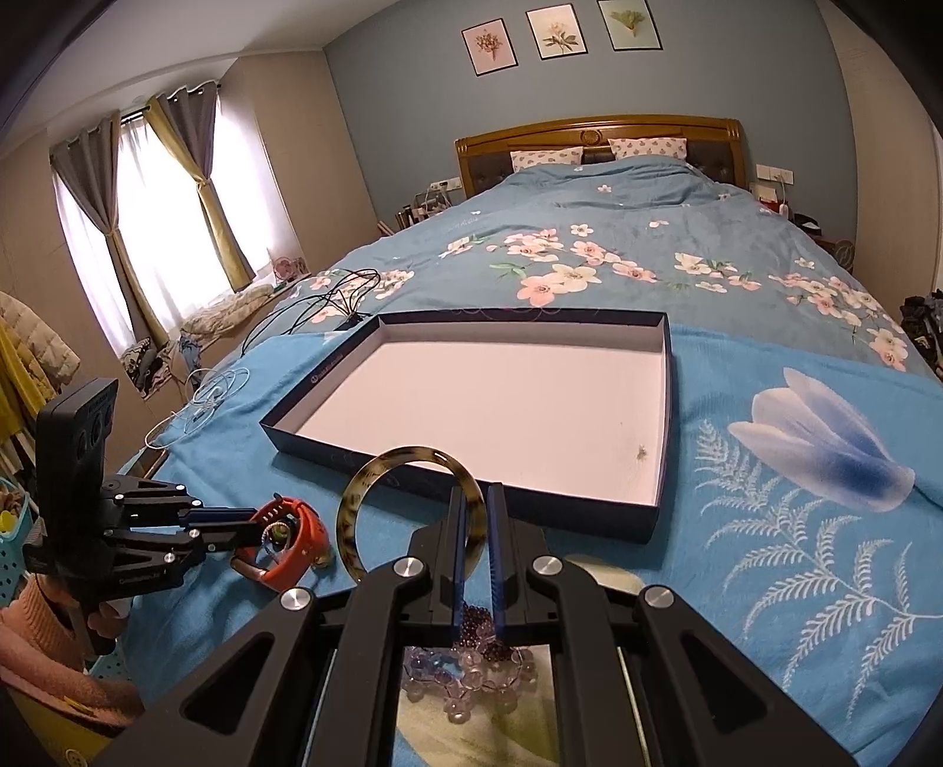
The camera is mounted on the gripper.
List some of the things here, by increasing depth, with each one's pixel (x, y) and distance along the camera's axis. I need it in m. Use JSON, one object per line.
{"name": "shallow rectangular box", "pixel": [569, 410], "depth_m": 0.241}
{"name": "white cable", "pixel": [217, 386], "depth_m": 0.427}
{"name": "wooden headboard", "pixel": [715, 147], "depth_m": 1.238}
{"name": "floral pillow", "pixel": [675, 147], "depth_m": 1.290}
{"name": "floral pillow", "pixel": [521, 160], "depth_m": 1.758}

